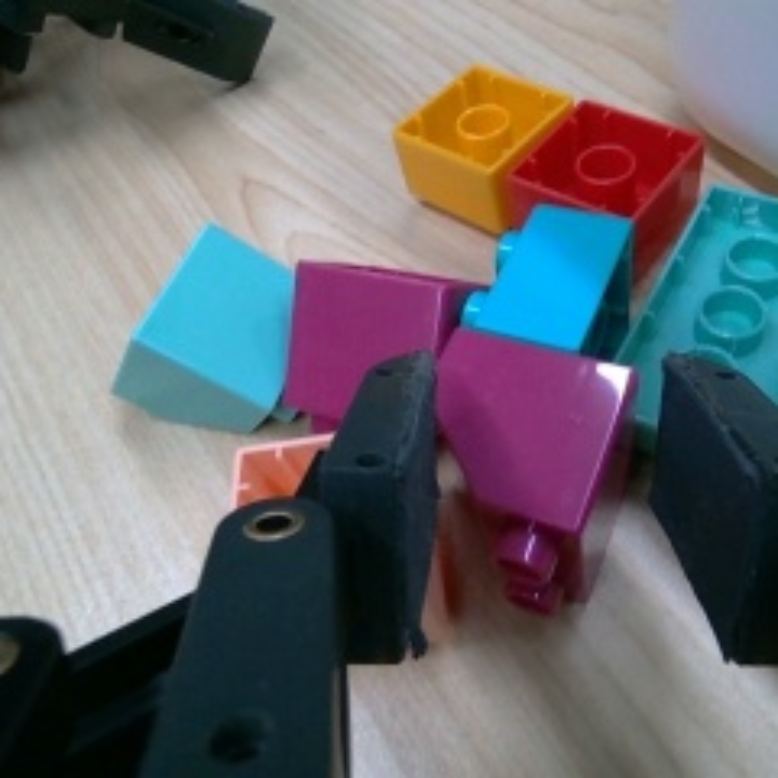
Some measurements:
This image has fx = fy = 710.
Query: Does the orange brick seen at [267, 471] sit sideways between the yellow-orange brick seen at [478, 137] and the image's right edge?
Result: no
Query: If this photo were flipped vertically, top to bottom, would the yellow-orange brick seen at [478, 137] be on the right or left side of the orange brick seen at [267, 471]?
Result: right
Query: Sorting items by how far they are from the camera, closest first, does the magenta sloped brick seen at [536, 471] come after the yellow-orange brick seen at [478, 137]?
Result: no
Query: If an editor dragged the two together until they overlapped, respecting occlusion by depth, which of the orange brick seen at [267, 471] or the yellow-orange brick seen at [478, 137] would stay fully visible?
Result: the orange brick
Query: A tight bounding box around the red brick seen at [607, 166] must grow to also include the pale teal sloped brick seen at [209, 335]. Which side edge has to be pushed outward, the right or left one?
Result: left
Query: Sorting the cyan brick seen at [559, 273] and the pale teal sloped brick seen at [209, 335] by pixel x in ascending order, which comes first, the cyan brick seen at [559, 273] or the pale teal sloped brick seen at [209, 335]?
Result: the pale teal sloped brick
